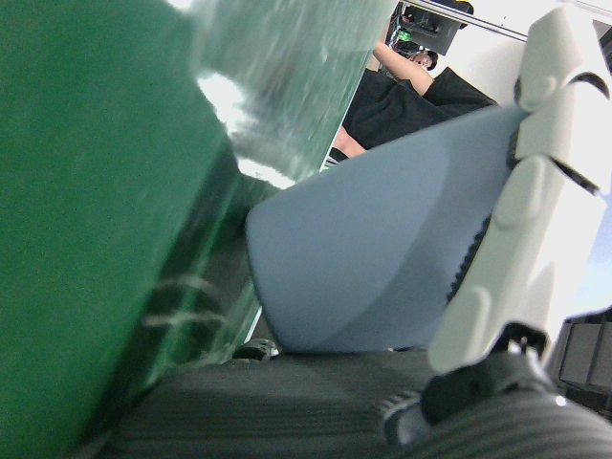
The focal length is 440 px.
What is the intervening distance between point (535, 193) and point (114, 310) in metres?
0.077

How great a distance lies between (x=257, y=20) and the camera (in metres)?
0.095

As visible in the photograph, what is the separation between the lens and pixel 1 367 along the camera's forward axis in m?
0.058

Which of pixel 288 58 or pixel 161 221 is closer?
pixel 161 221

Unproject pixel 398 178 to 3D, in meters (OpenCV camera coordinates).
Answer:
(0.021, -0.013, 0.103)

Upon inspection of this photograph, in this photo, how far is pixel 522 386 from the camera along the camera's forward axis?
63 millimetres

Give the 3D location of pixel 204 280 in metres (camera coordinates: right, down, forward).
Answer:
(-0.030, 0.014, 0.129)

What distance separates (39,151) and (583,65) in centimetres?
9.0

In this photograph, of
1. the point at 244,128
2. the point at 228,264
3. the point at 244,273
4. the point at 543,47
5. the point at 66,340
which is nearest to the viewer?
the point at 66,340

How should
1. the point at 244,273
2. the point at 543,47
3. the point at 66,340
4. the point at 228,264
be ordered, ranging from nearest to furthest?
1. the point at 66,340
2. the point at 543,47
3. the point at 228,264
4. the point at 244,273

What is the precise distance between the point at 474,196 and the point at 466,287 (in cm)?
2.7

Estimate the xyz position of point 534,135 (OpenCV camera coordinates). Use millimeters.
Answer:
(41, -18, 80)

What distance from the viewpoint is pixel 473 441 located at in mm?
60

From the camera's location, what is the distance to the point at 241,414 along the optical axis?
8.0 centimetres

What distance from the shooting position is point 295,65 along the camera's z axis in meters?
0.136

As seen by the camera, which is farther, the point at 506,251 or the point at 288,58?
the point at 288,58

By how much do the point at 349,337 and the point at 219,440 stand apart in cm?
4.7

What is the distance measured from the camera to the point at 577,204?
7.2 centimetres

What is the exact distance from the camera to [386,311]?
107 millimetres

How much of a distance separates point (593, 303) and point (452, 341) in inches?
2.24

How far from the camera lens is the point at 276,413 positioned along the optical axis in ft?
0.262

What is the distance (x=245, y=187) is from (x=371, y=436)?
0.083m

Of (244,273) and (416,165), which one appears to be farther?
(244,273)
